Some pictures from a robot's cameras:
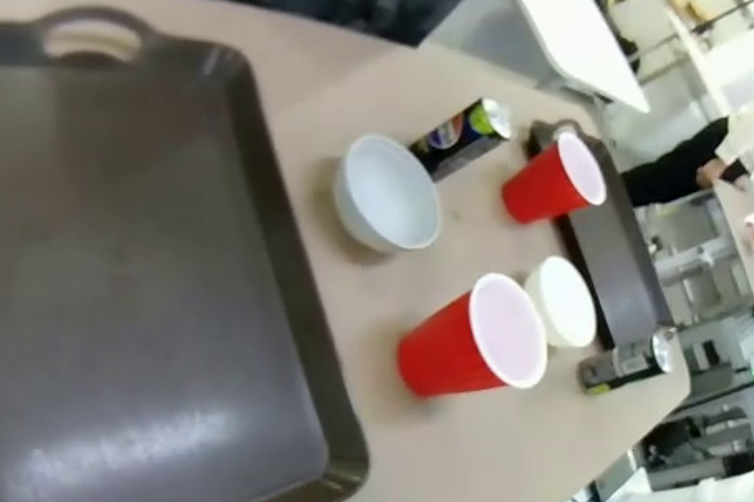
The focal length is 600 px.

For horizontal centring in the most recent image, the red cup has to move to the left.
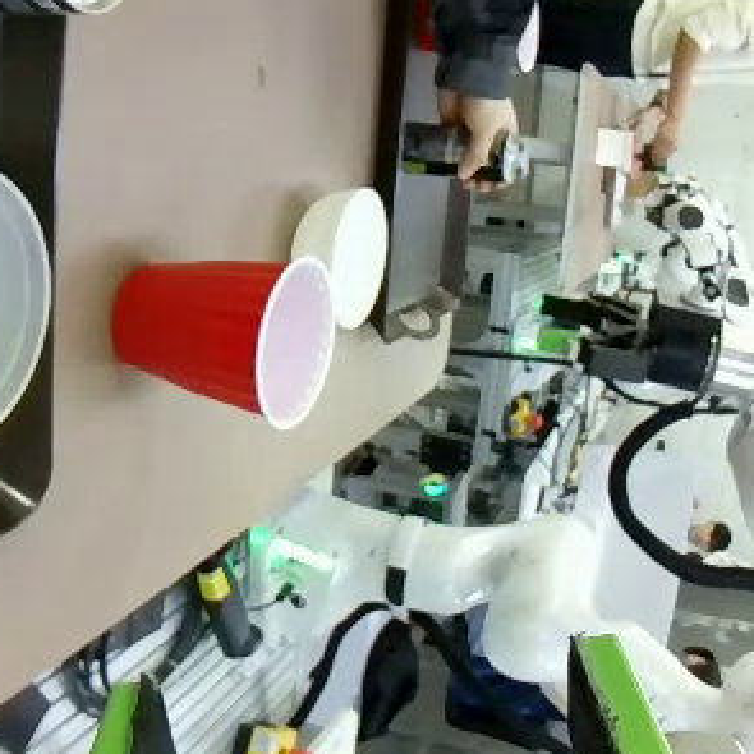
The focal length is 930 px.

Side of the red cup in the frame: left.
